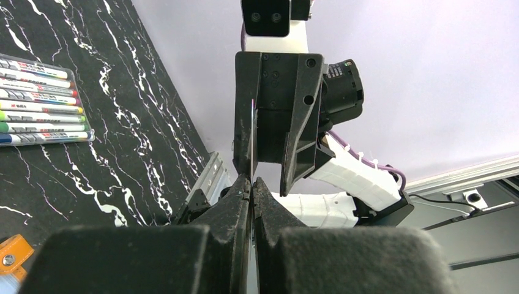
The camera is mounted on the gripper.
lateral correction for the marker pack = 24.3cm to the left.
the marker pack along-axis offset from the jaw tips = 14.1cm.
